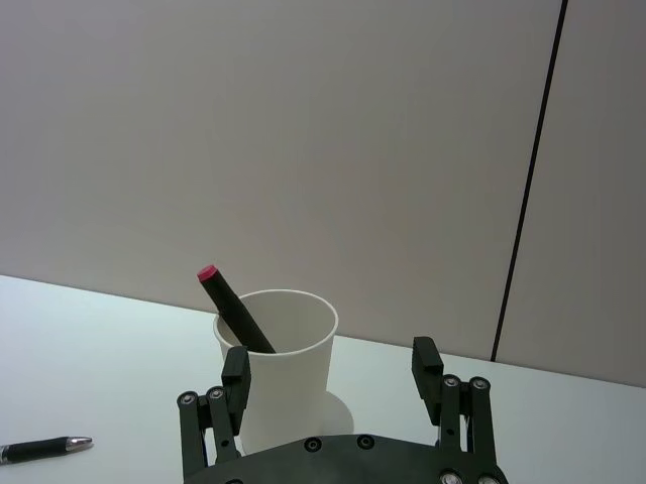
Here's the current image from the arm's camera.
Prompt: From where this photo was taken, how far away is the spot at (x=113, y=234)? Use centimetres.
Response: 50.9 cm

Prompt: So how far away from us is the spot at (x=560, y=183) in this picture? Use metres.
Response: 0.357 m

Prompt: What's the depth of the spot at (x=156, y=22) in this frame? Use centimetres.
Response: 40.0 cm

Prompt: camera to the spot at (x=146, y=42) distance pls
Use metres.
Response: 0.409 m

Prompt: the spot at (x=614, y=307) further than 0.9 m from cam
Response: no

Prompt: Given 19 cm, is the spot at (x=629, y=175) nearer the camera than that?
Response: no

